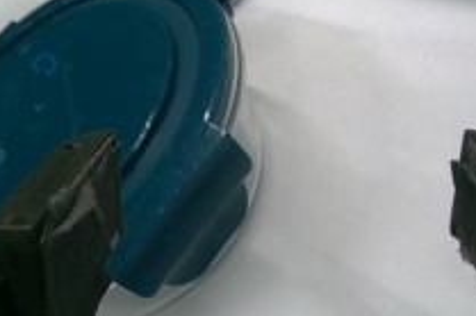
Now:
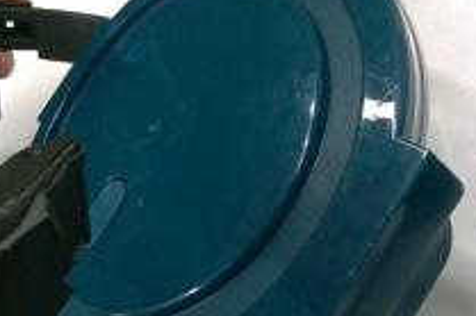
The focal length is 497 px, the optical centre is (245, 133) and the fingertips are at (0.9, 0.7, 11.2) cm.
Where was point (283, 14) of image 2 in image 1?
[153, 34]
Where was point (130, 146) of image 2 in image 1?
[17, 120]
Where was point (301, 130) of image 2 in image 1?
[147, 116]
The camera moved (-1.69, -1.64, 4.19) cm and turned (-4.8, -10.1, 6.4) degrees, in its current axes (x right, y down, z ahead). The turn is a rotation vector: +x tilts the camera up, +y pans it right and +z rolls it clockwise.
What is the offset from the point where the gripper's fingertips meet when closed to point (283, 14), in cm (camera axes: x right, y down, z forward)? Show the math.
Same point in image 1: (153, 34)
Lens distortion: small
With the camera's turn undone = (153, 34) rotated by (4.8, 10.1, -6.4) degrees = (228, -2)
Shift in x = 228 − 283 = -55 px
Pixels from centre = 228 − 245 = -17 px
Depth = (focal length × move right − pixels from centre × move ahead) ÷ shift = (497 × (-1.69) − (-17) × 4.19) ÷ (-55) = (-839.93 − (-71.23)) ÷ (-55) = -768.7 ÷ (-55) = 14.0 cm
Right of the camera = (x − centre x) × depth ÷ focal length = (283 − 245) × 14.0 ÷ 497 = 1.1 cm
Down from the camera = (y − centre y) × depth ÷ focal length = (14 − 133) × 14.0 ÷ 497 = -3.4 cm
Offset = (right, down, depth) − fingertips = (1.1, -3.4, 14.0) − (0.9, 0.7, 11.2) = (0.2, -4.1, 2.8) cm
Would the fingertips close on that exact spot? no
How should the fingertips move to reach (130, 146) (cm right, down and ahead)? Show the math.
Same point in image 1: (17, 120)
Lens distortion: small
With the camera's turn undone = (17, 120) rotated by (4.8, 10.1, -6.4) degrees = (113, 100)
Shift in y = 100 − 146 = -46 px
Pixels from centre = 100 − 133 = -33 px
Depth = (focal length × move down − pixels from centre × move ahead) ÷ shift = (497 × (-1.64) − (-33) × 4.19) ÷ (-46) = (-815.08 − (-138.27)) ÷ (-46) = -676.81 ÷ (-46) = 14.7 cm
Right of the camera = (x − centre x) × depth ÷ focal length = (130 − 245) × 14.7 ÷ 497 = -3.4 cm
Down from the camera = (y − centre y) × depth ÷ focal length = (146 − 133) × 14.7 ÷ 497 = 0.4 cm
Offset = (right, down, depth) − fingertips = (-3.4, 0.4, 14.7) − (0.9, 0.7, 11.2) = (-4.3, -0.3, 3.5) cm
Would the fingertips close on that exact spot? no
